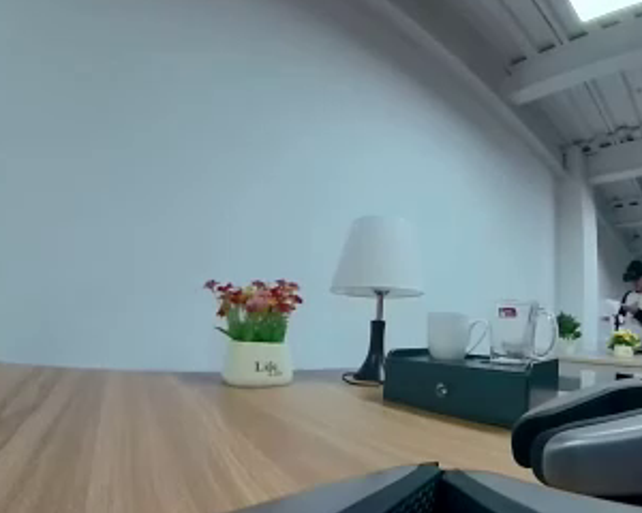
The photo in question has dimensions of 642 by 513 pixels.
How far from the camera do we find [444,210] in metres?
1.59

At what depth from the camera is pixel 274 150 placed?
3.759 feet

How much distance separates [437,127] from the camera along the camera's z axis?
1634mm

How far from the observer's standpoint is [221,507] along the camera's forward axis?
187mm

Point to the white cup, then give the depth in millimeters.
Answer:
[446,334], 498 millimeters

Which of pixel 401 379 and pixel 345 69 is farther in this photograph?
pixel 345 69

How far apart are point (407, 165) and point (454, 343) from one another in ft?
3.77

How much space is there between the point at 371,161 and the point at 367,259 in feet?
2.59

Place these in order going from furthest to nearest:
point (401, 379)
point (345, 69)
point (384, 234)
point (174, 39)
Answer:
1. point (345, 69)
2. point (174, 39)
3. point (384, 234)
4. point (401, 379)

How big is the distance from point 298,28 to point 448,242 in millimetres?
1212

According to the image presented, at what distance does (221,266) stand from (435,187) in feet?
3.58

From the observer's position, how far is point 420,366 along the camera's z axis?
451mm

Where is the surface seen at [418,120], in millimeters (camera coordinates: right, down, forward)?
(465, -711, 1564)

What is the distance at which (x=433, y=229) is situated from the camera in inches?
60.30

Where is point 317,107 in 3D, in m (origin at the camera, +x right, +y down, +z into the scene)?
(-0.032, -0.581, 1.256)

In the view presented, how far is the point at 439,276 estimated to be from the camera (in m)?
1.53

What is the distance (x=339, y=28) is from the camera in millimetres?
1378

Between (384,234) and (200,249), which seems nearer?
(384,234)

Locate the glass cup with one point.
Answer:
(514,330)
